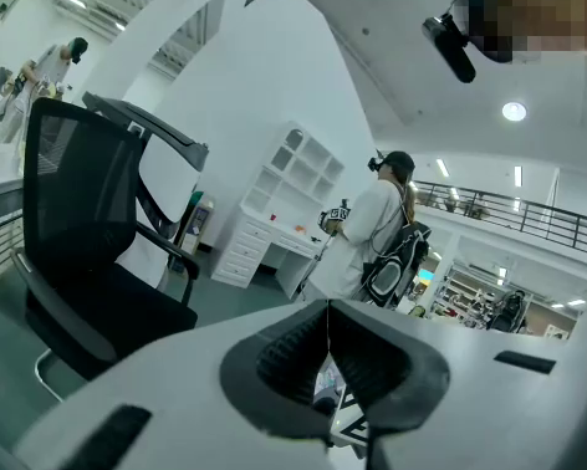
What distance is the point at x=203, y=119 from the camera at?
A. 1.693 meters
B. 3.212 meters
A. 1.693 meters
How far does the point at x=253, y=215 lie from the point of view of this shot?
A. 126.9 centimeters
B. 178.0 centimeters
B. 178.0 centimeters
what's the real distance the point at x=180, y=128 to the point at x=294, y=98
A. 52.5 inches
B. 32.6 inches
A. 52.5 inches
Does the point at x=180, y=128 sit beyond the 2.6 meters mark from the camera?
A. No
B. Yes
A. No
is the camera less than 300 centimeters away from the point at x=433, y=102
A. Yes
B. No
B. No
